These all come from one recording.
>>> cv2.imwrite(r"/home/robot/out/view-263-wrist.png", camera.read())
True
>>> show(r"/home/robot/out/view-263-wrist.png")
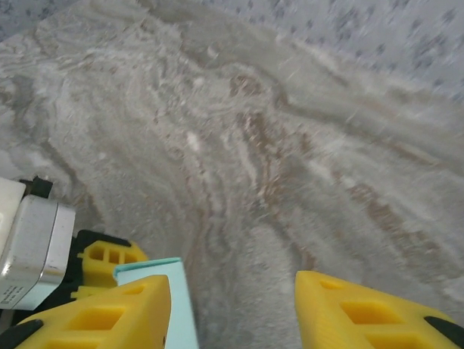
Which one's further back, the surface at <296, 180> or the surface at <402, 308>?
surface at <296, 180>
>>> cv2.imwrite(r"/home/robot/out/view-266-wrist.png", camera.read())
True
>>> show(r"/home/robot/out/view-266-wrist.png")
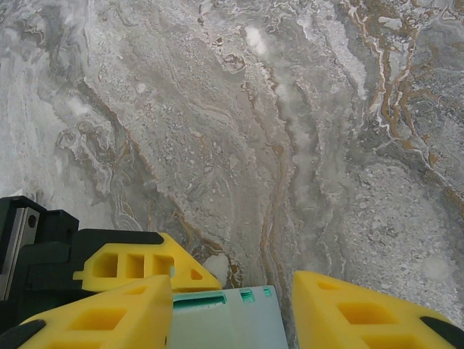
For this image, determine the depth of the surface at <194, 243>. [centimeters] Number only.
21.4
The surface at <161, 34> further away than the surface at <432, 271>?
yes
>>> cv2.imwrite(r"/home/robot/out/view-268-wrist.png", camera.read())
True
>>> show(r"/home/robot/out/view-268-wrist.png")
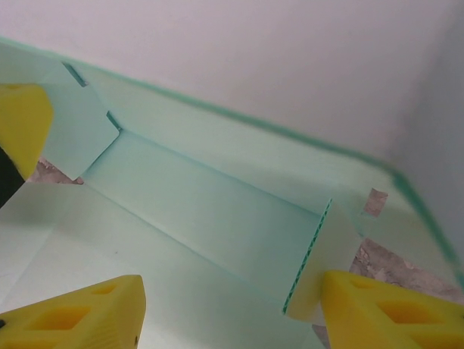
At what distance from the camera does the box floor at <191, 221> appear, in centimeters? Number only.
17.7
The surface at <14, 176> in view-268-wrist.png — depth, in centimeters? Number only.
11.6
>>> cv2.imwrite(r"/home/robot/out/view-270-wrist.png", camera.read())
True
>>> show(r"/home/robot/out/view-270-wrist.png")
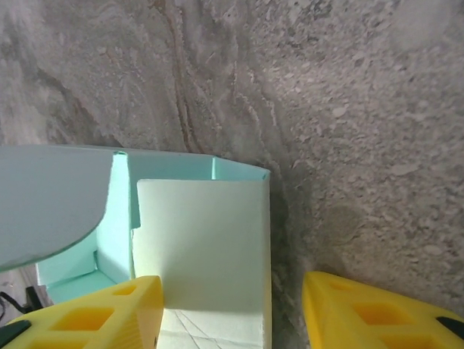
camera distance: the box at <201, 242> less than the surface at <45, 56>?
yes
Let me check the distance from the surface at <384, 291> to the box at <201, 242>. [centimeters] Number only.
5.1
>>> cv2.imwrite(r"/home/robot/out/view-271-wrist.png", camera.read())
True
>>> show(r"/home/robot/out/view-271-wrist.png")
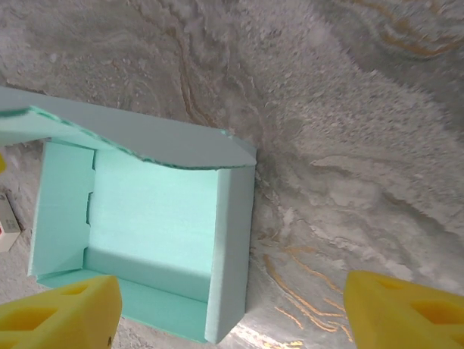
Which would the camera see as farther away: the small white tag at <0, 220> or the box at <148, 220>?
small white tag
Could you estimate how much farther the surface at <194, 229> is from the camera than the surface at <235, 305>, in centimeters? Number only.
3.8
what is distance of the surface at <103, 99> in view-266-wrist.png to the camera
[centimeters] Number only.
29.4
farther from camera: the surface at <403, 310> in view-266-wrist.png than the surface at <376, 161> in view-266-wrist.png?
no
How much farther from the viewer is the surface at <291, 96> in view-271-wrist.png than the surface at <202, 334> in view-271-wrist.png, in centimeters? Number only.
2.5
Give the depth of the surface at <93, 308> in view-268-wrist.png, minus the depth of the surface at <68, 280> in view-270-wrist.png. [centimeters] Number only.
-14.0
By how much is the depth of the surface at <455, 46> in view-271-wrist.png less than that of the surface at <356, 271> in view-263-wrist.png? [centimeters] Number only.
13.2
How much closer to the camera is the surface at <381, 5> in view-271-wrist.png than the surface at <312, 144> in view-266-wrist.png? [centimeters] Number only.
4.2
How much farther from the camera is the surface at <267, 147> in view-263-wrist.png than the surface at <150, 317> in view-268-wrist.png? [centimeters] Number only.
18.4
